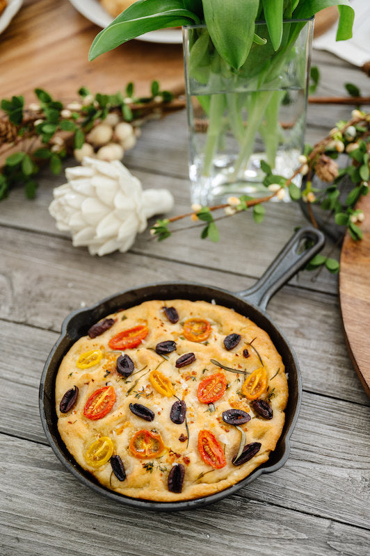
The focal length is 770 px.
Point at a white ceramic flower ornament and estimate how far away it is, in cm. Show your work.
Location: (106, 206)
Opposite edges: (50, 204), (171, 207)
Apparent size = √((171 - 50)² + (207 - 204)²) = 121 px
Actual size ≈ 11.2 cm
Depth = focal length · actual size / apparent size = 770 · 11.2 / 121 = 71.3 cm
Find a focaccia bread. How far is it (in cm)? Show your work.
Location: (170, 399)
Opposite edges: (58, 412), (287, 385)
Apparent size = √((287 - 58)² + (412 - 385)²) = 231 px
Actual size ≈ 17.9 cm
Depth = focal length · actual size / apparent size = 770 · 17.9 / 231 = 59.7 cm
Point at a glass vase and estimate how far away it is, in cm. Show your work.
Location: (245, 111)
Opposite edges: (218, 203), (286, 21)
Apparent size = √((286 - 218)² + (203 - 21)²) = 194 px
Actual size ≈ 17.9 cm
Depth = focal length · actual size / apparent size = 770 · 17.9 / 194 = 71.0 cm
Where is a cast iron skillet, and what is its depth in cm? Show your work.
Location: (191, 292)
Opposite edges: (51, 446), (323, 244)
Apparent size = √((323 - 51)² + (446 - 244)²) = 339 px
Actual size ≈ 28.2 cm
Depth = focal length · actual size / apparent size = 770 · 28.2 / 339 = 64.1 cm
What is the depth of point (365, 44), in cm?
90.7
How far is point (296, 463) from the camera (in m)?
0.60
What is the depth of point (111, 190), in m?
0.70
